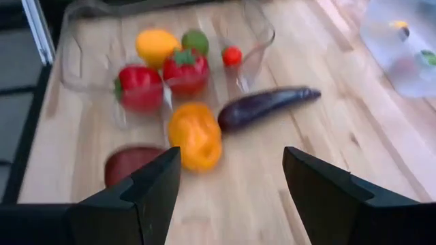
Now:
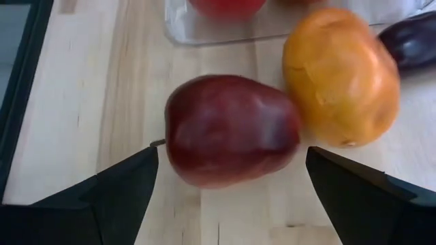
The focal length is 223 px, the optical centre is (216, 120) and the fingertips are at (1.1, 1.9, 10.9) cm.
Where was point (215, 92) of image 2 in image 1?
[126, 157]
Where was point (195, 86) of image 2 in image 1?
[116, 155]
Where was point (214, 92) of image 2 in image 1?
[125, 157]
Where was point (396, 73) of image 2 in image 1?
[215, 133]
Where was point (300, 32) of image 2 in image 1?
[172, 118]
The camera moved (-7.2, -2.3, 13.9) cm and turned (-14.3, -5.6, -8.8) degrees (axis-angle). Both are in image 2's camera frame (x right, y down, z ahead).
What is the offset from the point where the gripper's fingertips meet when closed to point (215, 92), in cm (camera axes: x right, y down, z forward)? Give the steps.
Same point in image 1: (126, 157)
Lens distortion: small
Corrected for the turn = (126, 157) rotated by (14.3, 5.6, 8.8) degrees = (150, 89)
Shift in x = 150 - 215 = -65 px
Pixels from centre = 150 - 216 = -66 px
Depth = (focal length · move right - pixels from centre · move ahead) / shift = (223 · (-7.2) - (-66) · 13.9) / (-65) = (-1605.6 - (-917.4)) / (-65) = -688.2 / (-65) = 10.6 cm
Right of the camera = (x - centre x) · depth / focal length = (215 - 216) · 10.6 / 223 = 0.0 cm
Down from the camera = (y - centre y) · depth / focal length = (92 - 120) · 10.6 / 223 = -1.3 cm
From the fingertips = (right, down, depth) - fingertips = (0.0, -1.3, 10.6) - (1.1, 1.9, 10.9) = (-1.1, -3.2, -0.3) cm
Is that point where the fingertips would close? no
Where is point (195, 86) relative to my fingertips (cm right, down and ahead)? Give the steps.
Same point in image 1: (116, 155)
Lens distortion: small
Corrected for the turn = (116, 155) rotated by (14.3, 5.6, 8.8) degrees = (141, 85)
Shift in x = 141 - 195 = -54 px
Pixels from centre = 141 - 216 = -75 px
Depth = (focal length · move right - pixels from centre · move ahead) / shift = (223 · (-7.2) - (-75) · 13.9) / (-54) = (-1605.6 - (-1042.5)) / (-54) = -563.1 / (-54) = 10.4 cm
Right of the camera = (x - centre x) · depth / focal length = (195 - 216) · 10.4 / 223 = -1.0 cm
Down from the camera = (y - centre y) · depth / focal length = (86 - 120) · 10.4 / 223 = -1.6 cm
From the fingertips = (right, down, depth) - fingertips = (-1.0, -1.6, 10.4) - (1.1, 1.9, 10.9) = (-2.1, -3.5, -0.5) cm
Is that point where the fingertips would close? no
